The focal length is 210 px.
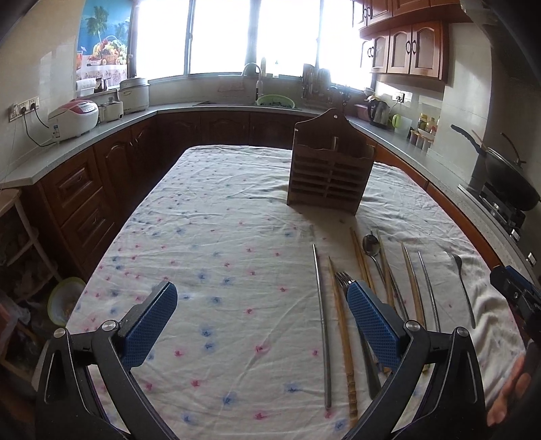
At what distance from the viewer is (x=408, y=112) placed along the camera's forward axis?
3.937 ft

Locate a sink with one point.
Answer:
(209, 103)

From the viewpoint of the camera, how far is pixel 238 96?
1.664 metres

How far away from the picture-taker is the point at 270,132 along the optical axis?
137.9 centimetres

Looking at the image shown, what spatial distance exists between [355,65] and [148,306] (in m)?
2.325

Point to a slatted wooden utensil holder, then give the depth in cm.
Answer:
[330, 179], 34.8 cm

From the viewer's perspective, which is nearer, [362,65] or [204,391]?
[204,391]

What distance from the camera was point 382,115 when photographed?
4.132 ft

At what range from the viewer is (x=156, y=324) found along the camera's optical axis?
80mm

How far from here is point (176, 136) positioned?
138.0cm

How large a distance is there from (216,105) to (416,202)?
4.621 ft

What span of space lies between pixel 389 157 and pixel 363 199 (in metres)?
0.628

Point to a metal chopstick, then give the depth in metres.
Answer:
(323, 321), 0.202 metres

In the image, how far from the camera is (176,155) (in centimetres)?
147.3

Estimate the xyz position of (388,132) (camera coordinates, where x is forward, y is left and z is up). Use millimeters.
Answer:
(1138, -876, 610)

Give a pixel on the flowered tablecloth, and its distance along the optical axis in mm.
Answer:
(220, 257), 271 mm

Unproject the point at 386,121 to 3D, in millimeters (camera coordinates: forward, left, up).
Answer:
(1278, -993, 786)

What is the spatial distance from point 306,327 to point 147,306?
6.78 inches

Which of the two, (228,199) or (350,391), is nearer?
(350,391)

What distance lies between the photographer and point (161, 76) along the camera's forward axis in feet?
5.445

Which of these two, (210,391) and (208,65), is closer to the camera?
(210,391)
